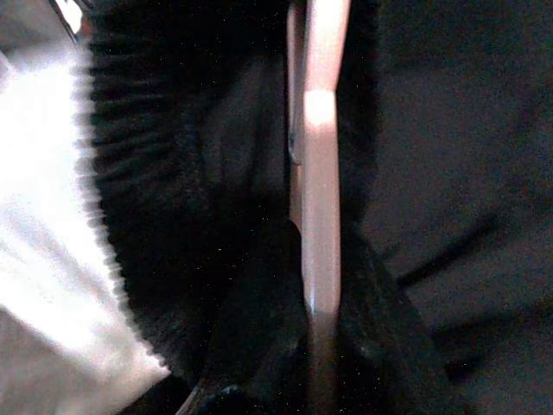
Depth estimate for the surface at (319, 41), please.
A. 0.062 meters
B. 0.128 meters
A
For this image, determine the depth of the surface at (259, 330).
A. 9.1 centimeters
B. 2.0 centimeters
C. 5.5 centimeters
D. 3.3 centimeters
C
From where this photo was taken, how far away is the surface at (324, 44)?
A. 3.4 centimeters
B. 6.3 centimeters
B
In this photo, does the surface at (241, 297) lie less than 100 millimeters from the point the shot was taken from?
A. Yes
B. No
A
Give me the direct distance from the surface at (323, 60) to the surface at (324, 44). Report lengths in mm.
3 millimeters
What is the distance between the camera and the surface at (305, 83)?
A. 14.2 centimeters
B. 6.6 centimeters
B
